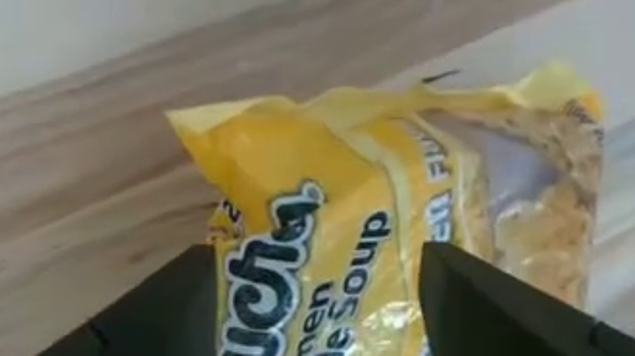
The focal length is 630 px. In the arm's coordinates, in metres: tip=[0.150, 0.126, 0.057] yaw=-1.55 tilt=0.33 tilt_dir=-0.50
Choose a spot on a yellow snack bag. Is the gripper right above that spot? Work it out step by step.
Yellow snack bag: pixel (364, 174)
Spot straight below the gripper: (308, 254)
Gap right in the image ≈ 0.012 m
Gap up in the image ≈ 0.016 m
Image right, in the arm's axes = (cos(yaw), sin(yaw)) = (cos(-1.55), sin(-1.55)) = (0.021, -1.000)
Image up, in the arm's axes = (-sin(yaw), cos(yaw)) = (1.000, 0.021)
Move = gap right · image right + gap up · image up = 0.012 · (0.021, -1.000) + 0.016 · (1.000, 0.021) = (0.016, -0.012) m
Target = tip + move = (0.150, 0.126) + (0.016, -0.012) = (0.166, 0.114) m
Distance to move = √(0.016² + (-0.012)²) = 0.02000 m
Lined up (within 0.02 m)? 0.02000 ≥ 0.02, so no
